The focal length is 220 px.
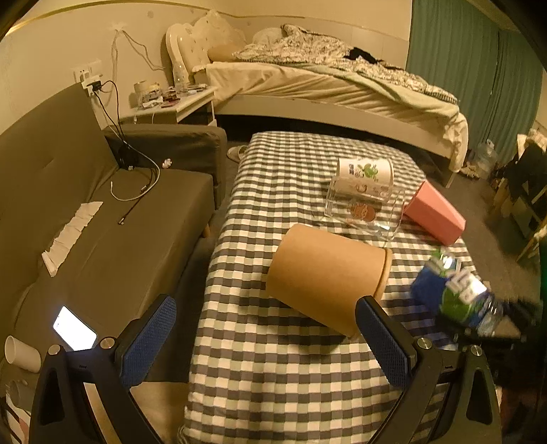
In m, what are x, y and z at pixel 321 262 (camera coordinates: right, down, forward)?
(0.036, 0.030, 0.160)

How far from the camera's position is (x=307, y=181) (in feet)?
1.160

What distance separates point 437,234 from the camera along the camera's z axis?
269 mm

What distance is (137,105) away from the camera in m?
0.914

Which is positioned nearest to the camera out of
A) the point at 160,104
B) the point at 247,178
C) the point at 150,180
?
the point at 247,178

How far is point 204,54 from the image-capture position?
48.66 inches

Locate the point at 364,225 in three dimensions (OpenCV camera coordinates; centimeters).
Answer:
(12.9, 0.4, 29.1)

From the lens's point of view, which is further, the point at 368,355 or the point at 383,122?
the point at 383,122

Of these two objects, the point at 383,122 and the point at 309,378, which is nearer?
the point at 309,378

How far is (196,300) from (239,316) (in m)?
0.523

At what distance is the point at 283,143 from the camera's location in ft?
1.463

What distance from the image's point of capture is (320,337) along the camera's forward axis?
186 mm

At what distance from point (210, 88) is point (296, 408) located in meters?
1.415

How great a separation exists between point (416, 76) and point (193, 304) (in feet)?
8.133

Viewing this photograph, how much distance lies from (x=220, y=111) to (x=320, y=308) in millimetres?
1468

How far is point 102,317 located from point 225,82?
140.8 cm

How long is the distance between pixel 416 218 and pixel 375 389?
0.245 m

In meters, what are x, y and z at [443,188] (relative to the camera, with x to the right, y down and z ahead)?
(1.356, -0.290, 1.353)

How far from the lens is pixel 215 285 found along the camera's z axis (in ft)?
0.715

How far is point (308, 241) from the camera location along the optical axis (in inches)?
6.78

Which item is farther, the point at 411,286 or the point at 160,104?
the point at 160,104

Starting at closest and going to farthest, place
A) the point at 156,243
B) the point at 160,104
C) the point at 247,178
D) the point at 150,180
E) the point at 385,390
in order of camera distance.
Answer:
the point at 385,390 → the point at 247,178 → the point at 156,243 → the point at 150,180 → the point at 160,104

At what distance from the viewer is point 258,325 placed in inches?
7.57
